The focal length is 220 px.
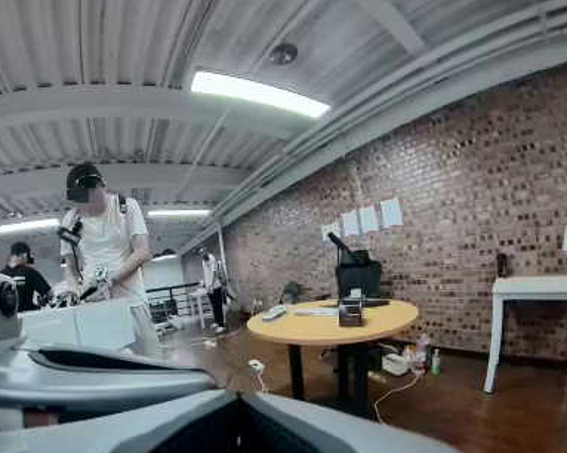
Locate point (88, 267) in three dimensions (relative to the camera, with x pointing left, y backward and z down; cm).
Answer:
(106.9, -93.3, 17.6)

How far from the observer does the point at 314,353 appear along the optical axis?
2.396 meters

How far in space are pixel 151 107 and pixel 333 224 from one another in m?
2.548

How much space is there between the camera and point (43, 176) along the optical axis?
216.9 cm

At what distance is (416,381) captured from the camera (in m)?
1.487

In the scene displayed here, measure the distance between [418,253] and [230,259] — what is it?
4.386 metres

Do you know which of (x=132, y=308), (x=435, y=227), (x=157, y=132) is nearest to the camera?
(x=132, y=308)

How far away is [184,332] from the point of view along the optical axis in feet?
12.270

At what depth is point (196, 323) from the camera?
440.2cm

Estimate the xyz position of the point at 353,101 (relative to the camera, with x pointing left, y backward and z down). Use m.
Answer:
(-0.729, -2.254, -1.289)

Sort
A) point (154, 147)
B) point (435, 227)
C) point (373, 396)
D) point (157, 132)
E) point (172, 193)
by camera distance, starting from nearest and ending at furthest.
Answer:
point (373, 396)
point (435, 227)
point (157, 132)
point (154, 147)
point (172, 193)

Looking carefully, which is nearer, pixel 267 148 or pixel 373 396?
pixel 373 396

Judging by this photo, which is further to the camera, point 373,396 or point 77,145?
point 77,145

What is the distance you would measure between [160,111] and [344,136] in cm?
219.6

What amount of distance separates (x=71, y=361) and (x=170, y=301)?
16.991ft

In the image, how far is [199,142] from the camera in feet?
10.215

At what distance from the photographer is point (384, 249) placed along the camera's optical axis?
2.544 meters

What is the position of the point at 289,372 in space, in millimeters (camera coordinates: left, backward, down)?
(-109, -1996, 1483)

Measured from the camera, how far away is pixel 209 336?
335.4 cm

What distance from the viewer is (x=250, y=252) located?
15.613ft

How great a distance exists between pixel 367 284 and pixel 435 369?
104.2 centimetres

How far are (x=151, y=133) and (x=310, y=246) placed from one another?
2.740 metres

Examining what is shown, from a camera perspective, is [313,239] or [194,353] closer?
[194,353]
